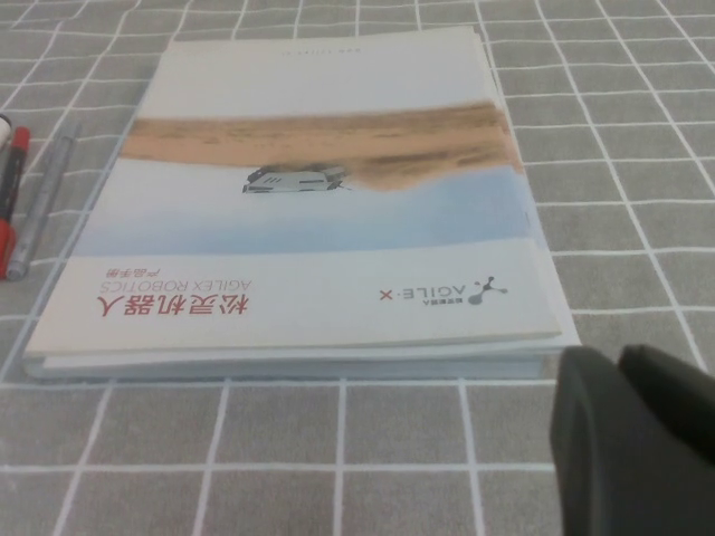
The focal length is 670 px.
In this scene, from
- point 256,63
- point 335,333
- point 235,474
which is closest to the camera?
point 235,474

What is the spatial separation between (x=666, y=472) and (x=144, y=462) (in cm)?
21.7

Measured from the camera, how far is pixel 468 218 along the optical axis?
0.320 metres

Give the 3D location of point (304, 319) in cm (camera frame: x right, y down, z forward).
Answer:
(-1.8, 1.8, 27.9)

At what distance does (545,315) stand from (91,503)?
18.5 centimetres

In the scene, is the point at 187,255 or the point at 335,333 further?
the point at 187,255

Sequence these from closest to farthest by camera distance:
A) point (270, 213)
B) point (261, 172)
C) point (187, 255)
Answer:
point (187, 255)
point (270, 213)
point (261, 172)

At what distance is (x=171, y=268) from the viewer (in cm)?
30.6

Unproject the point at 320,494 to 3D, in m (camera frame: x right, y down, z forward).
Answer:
(-0.010, 0.078, 0.241)

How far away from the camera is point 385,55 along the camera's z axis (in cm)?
45.3

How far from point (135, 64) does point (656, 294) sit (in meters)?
0.393

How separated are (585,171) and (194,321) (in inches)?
9.15

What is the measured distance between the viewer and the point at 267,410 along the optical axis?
0.881 feet

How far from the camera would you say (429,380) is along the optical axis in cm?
27.5

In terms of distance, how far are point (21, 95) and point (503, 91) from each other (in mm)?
333

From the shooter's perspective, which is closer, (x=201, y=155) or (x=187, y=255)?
(x=187, y=255)

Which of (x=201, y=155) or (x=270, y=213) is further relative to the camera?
(x=201, y=155)

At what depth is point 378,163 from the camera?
36.0cm

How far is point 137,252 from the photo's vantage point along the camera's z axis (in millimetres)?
315

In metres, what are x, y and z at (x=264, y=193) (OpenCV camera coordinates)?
(-0.043, -0.042, 0.346)

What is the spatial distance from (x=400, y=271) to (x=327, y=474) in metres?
0.094

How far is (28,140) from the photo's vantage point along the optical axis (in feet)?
1.387

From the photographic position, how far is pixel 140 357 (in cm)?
27.0
